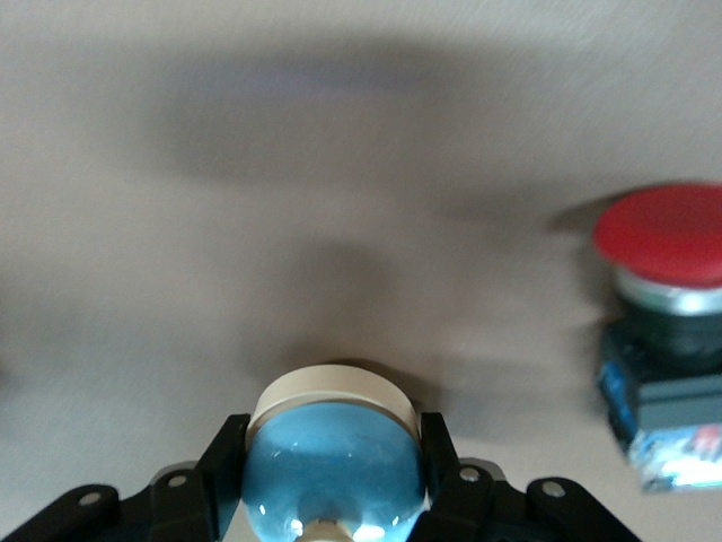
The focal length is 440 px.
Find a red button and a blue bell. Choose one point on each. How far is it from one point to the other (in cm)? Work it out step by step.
Red button: at (666, 328), depth: about 9.9 cm
Blue bell: at (335, 463), depth: about 11.4 cm
Difference in the image plane: about 8.5 cm
Depth difference = 11.4 - 9.9 = 1.5 cm
Straight-line distance = sqrt(difference in the image plane^2 + depth difference^2) = sqrt(8.5^2 + 1.5^2) = 8.6 cm
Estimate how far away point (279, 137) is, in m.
0.119
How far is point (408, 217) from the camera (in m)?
0.124
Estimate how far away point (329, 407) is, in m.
0.122
